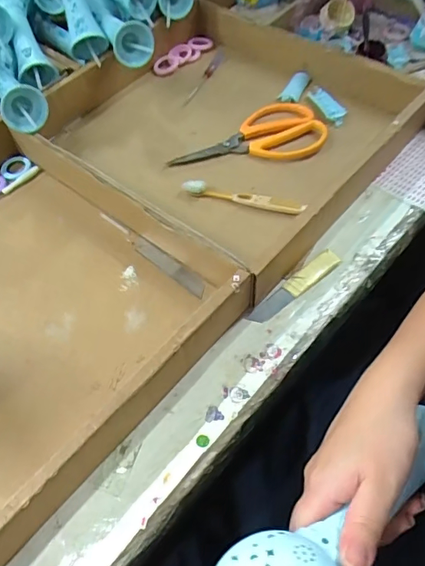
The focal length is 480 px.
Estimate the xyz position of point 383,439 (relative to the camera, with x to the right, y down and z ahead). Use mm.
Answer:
(105, 96, 293)

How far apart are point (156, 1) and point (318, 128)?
0.275m

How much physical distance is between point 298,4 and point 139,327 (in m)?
0.560

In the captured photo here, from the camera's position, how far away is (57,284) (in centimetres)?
48.6

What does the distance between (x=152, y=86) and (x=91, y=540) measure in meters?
0.545

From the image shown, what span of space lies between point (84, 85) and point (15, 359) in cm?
37.3

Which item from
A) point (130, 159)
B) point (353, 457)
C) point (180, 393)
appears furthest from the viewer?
point (130, 159)

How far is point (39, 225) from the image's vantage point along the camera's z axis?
0.533m

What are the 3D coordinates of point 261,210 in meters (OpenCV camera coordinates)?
(0.052, -0.078, 0.519)

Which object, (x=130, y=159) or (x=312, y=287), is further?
(x=130, y=159)

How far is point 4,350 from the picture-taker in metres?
0.439

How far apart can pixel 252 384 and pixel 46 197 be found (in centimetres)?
32.7

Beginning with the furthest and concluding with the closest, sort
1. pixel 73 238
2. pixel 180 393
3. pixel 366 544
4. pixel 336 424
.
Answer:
pixel 73 238, pixel 180 393, pixel 336 424, pixel 366 544

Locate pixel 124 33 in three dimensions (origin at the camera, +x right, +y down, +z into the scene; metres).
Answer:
(-0.104, -0.296, 0.574)

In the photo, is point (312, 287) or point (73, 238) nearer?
point (312, 287)

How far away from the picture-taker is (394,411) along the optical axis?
12.13 inches

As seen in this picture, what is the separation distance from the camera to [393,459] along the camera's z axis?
0.934 ft

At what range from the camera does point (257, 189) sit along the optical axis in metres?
0.540

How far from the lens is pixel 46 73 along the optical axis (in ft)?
1.925

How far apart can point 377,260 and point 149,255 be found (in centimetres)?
23.3

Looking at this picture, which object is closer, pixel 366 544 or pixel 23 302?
pixel 366 544

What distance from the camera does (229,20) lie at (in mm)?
692

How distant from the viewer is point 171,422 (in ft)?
1.320
